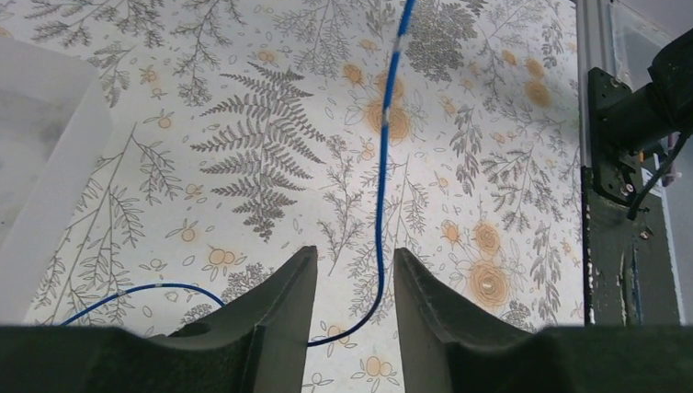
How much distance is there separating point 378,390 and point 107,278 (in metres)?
0.190

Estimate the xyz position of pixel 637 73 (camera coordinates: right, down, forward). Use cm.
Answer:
(43.3, -18.3, 56.9)

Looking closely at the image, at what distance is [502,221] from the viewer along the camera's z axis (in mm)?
370

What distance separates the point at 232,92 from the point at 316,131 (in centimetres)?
7.4

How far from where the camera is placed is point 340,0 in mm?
413

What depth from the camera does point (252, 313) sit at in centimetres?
8.5

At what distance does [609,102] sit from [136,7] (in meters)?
0.539

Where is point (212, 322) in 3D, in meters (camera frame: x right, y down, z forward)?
(-0.027, 0.025, 0.079)

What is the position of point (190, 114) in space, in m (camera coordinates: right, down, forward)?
(-0.118, -0.062, 0.306)

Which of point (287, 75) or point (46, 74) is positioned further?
point (287, 75)

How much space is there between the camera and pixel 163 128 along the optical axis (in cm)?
29.4

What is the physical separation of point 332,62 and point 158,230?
216mm

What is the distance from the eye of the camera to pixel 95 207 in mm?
258

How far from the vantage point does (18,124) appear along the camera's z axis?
0.860 ft

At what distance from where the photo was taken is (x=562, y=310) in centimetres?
35.2

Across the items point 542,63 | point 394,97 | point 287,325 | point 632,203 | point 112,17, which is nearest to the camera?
point 287,325

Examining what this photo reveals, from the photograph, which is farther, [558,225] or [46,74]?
[558,225]

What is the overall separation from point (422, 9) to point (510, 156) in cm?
19.8

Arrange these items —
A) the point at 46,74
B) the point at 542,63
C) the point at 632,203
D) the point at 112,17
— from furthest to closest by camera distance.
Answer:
the point at 542,63 > the point at 632,203 > the point at 112,17 > the point at 46,74

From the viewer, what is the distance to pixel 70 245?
24.5 cm

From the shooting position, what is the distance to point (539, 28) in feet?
1.727

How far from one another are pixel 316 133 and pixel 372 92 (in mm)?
79

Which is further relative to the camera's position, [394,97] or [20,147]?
[394,97]
